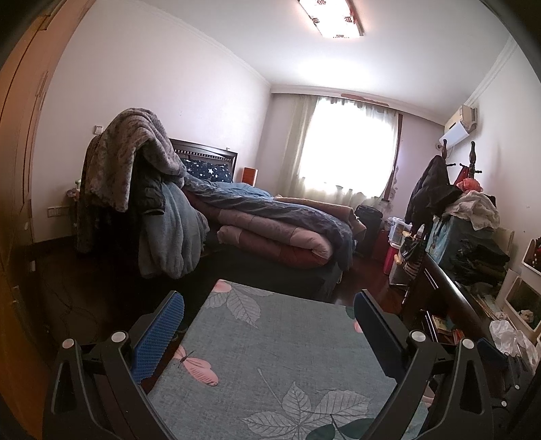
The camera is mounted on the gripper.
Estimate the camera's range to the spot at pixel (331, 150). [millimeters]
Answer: I'd estimate 3241 millimeters.
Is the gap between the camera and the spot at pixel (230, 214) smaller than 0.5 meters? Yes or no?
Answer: No
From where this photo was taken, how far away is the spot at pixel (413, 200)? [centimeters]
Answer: About 157.2 centimeters.
